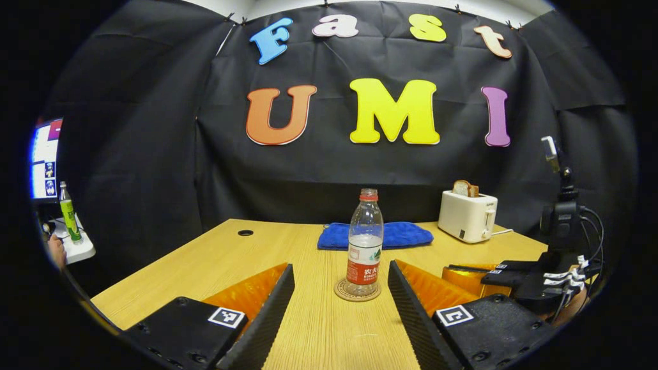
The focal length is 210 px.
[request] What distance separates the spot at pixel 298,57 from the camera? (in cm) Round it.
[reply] Roughly 69cm.
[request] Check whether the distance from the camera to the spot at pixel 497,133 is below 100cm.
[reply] Yes.
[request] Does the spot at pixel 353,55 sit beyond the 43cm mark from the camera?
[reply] Yes.
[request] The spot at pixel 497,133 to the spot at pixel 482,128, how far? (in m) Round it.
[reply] Roughly 0.07m.
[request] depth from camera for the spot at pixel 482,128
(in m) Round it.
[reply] Roughly 0.57m.
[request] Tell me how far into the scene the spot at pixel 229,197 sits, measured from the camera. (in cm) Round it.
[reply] Roughly 73cm.
